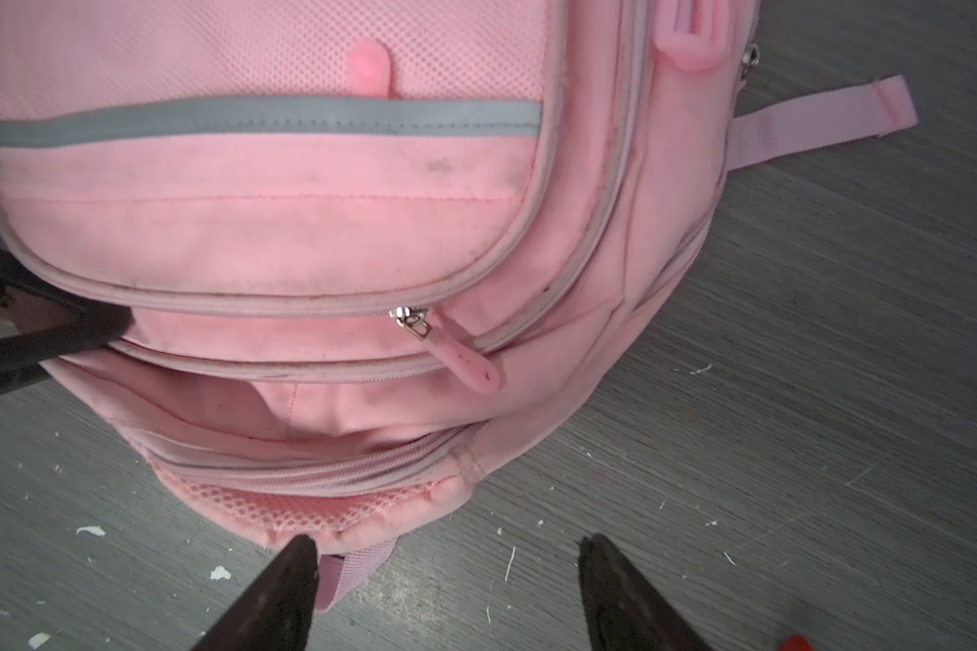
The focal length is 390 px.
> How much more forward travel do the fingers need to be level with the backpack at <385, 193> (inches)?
2.1 in
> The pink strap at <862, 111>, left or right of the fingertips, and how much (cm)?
right 20.5 cm
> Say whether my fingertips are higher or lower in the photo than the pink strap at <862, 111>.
lower
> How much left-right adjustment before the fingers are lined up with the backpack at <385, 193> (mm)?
left 27 mm
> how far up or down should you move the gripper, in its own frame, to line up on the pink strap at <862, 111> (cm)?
up 9.3 cm
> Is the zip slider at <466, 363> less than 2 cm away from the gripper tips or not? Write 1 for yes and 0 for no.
0
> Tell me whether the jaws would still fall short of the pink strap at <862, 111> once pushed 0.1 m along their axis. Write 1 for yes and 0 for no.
1
